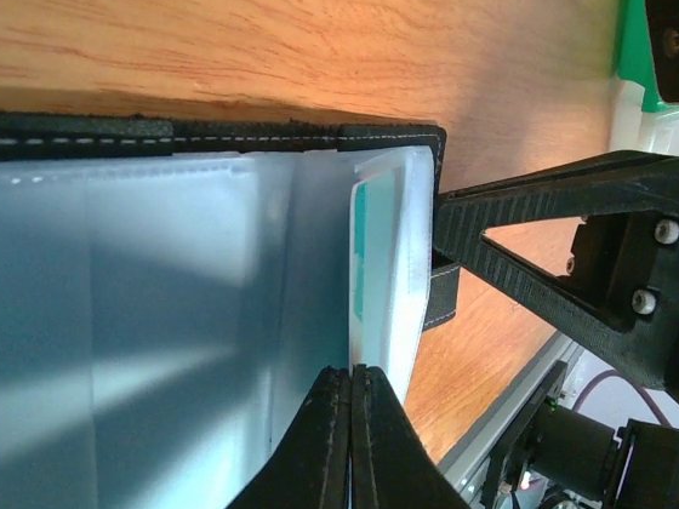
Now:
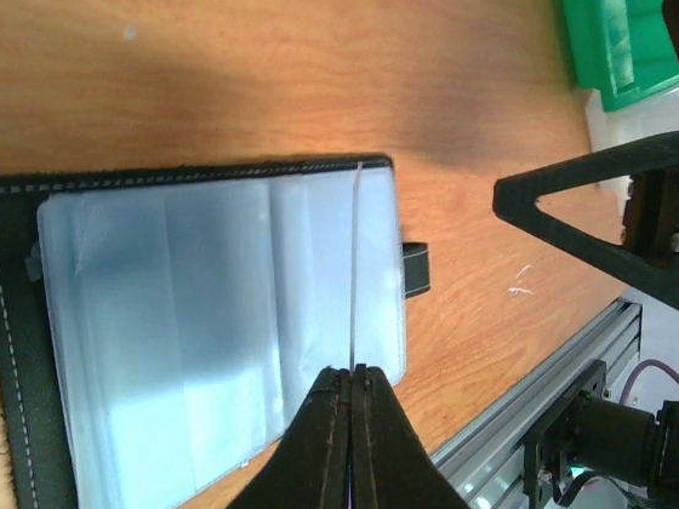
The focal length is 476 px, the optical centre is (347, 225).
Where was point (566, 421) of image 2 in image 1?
[531, 429]
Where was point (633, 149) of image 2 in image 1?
moved
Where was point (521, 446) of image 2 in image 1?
[488, 459]
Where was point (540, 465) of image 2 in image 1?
[502, 478]
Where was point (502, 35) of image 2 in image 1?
[577, 2]
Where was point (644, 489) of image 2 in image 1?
[598, 503]
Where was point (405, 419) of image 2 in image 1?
on the gripper
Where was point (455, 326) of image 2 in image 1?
[463, 350]
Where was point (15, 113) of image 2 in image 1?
out of view
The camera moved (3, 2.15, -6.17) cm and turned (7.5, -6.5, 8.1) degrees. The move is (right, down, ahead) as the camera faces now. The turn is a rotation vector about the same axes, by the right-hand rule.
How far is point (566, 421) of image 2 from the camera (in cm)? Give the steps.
Match in image 1: (531, 429)
Lens distortion: small
With the camera's turn undone = (531, 429) rotated by (-7.5, 6.5, -8.1) degrees = (647, 486)
Disparity in x = 647 - 566 = 81 px
Pixels from centre = 647 - 347 = 300 px
Depth = (focal length * move right - pixels from centre * move ahead) / disparity = (476 * 3 - 300 * (-6.17)) / 81 = (1428 - (-1851)) / 81 = 3279 / 81 = 40.5 cm
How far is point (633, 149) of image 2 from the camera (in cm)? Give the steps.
Match in image 1: it moved, so can't triangulate
Depth by eye: about 16.4 cm
